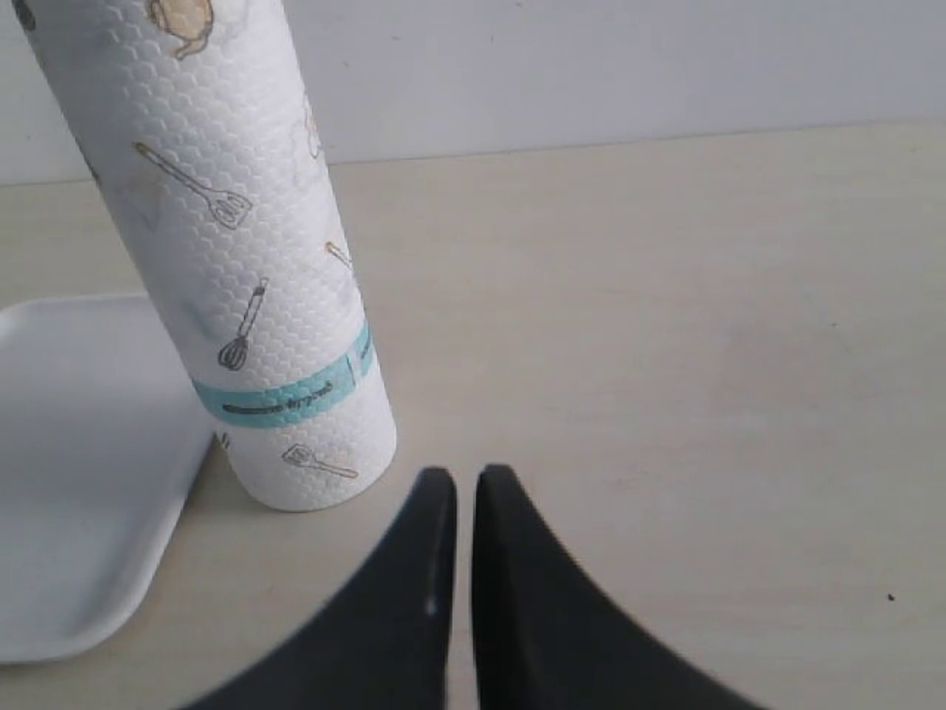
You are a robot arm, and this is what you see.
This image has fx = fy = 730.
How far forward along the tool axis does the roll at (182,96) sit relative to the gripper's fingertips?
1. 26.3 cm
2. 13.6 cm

2

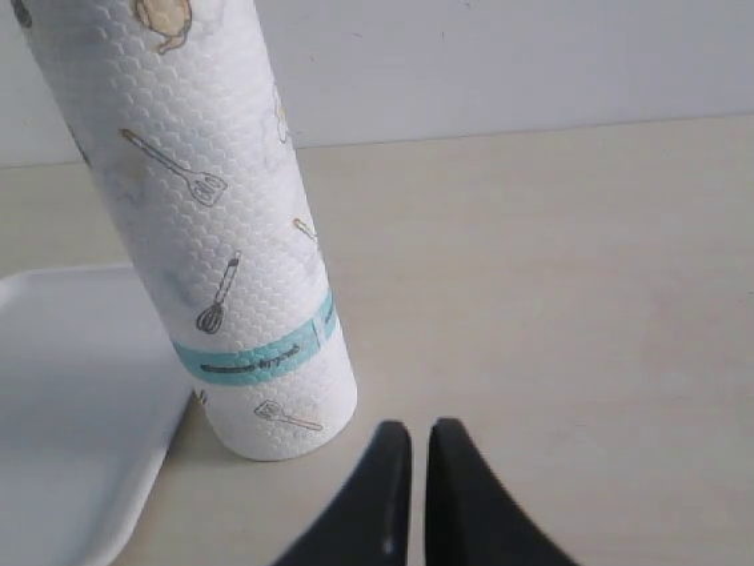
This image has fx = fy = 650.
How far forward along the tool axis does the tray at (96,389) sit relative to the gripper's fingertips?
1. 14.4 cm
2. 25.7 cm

2

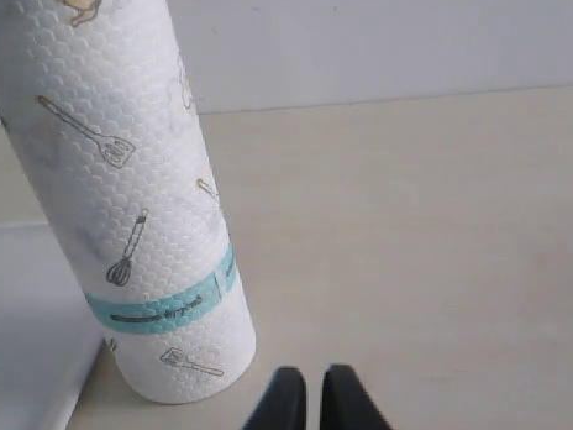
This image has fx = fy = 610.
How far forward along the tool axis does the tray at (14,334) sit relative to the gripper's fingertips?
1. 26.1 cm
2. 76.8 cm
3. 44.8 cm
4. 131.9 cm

1

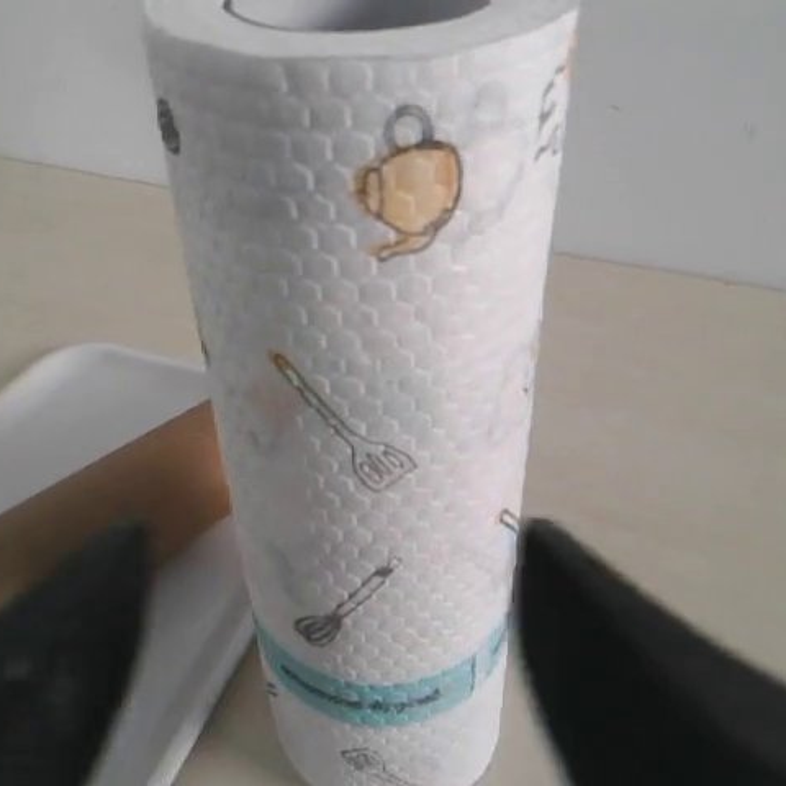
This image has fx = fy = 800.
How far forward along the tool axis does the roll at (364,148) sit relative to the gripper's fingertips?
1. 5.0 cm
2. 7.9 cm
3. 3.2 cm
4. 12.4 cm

3

